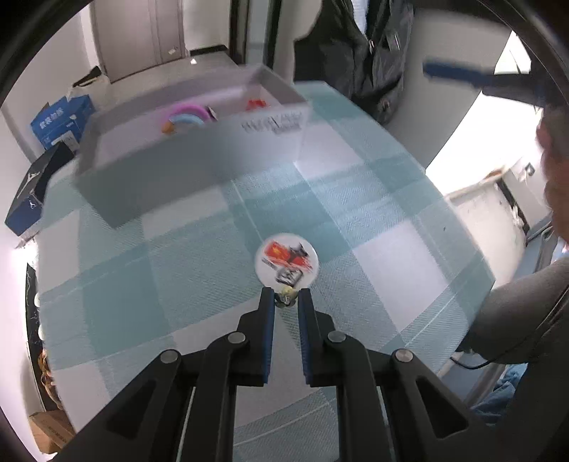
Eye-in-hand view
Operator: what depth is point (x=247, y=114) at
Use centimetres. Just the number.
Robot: 12.3
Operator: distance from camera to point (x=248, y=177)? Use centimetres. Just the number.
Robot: 17.8
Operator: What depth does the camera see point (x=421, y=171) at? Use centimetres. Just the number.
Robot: 21.3
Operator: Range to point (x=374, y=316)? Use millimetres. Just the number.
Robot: 141
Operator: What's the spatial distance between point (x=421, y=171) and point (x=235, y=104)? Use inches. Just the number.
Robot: 8.8
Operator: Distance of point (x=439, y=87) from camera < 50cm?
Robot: Yes.
